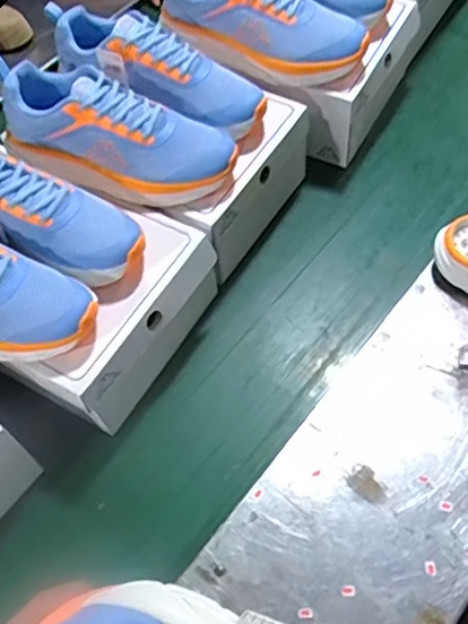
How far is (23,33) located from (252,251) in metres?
0.629

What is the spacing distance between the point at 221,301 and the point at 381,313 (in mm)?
212

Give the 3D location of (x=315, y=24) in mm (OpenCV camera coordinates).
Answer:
(109, -379, 857)

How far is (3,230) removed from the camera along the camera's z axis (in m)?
0.685

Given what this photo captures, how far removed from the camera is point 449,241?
779 millimetres

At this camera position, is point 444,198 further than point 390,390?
Yes

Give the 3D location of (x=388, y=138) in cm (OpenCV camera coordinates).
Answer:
(24.6, -27.6, 101.9)

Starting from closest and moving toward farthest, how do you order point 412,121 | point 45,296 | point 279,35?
point 45,296 < point 279,35 < point 412,121

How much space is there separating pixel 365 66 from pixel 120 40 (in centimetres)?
34.0

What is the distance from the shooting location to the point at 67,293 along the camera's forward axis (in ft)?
2.121

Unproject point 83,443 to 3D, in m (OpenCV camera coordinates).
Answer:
(-0.176, 0.154, 0.743)

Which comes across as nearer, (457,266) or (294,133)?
(457,266)

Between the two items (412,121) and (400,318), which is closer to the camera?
(400,318)

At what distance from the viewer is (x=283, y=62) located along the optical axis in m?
0.875

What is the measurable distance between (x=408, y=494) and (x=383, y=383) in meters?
0.135

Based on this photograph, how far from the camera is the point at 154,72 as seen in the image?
31.19 inches

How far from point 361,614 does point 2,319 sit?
45.4 centimetres

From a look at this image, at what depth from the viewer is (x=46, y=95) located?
79.0 centimetres

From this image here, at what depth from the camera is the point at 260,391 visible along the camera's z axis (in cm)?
77.2

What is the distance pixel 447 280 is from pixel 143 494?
0.451 metres

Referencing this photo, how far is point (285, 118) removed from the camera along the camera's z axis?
33.98 inches

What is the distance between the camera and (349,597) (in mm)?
607

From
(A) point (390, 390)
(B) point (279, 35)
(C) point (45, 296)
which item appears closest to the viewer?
(C) point (45, 296)
